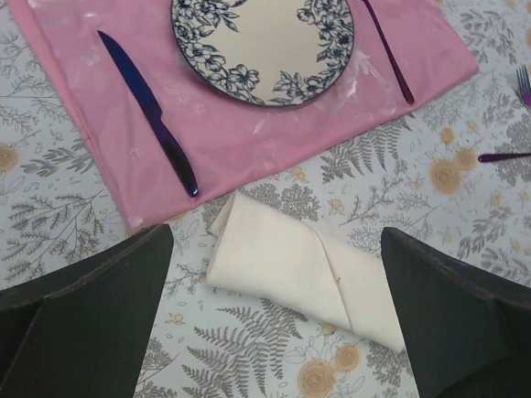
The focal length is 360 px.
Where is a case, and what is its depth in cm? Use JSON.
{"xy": [295, 272], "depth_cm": 36.1}
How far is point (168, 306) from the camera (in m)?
0.363
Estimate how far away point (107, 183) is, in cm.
36.7
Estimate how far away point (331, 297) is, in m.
0.367
